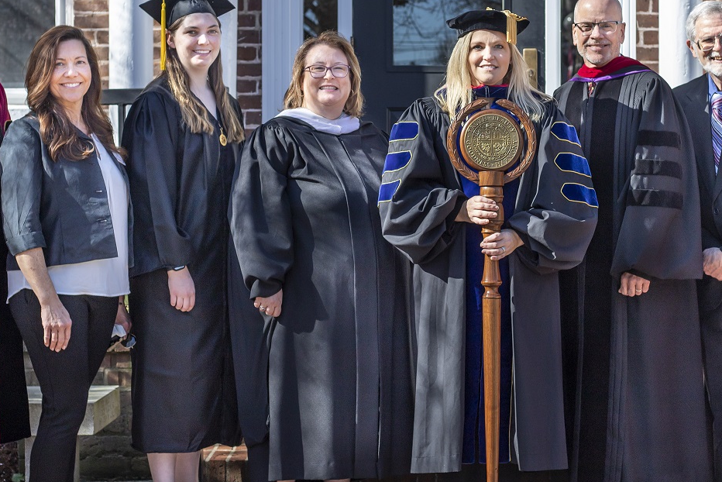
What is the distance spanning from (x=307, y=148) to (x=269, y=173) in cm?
19

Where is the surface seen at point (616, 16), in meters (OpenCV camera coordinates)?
(1.03, -0.91, 4.89)

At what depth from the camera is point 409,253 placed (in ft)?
15.0

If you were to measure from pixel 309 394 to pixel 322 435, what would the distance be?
0.54ft

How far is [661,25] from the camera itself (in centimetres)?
639

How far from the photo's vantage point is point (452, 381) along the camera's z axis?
15.0ft

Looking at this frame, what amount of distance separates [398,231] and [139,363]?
47.1 inches

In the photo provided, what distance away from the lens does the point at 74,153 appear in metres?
4.62

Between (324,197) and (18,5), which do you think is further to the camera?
(18,5)

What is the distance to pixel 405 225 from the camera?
178 inches

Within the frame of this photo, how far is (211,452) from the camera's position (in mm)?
5657

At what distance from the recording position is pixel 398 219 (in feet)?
14.8

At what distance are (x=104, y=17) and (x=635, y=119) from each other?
343 centimetres

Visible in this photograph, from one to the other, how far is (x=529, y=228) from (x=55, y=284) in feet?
5.80

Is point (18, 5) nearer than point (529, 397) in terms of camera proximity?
No

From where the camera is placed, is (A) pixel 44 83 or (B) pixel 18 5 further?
(B) pixel 18 5

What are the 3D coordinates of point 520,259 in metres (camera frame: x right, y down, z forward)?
(0.60, 0.07, 4.58)

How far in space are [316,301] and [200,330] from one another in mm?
494

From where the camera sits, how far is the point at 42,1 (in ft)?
23.5

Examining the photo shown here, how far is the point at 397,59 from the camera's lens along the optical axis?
6.96m

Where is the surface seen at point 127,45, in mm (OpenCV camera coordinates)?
(-1210, -1014, 6355)
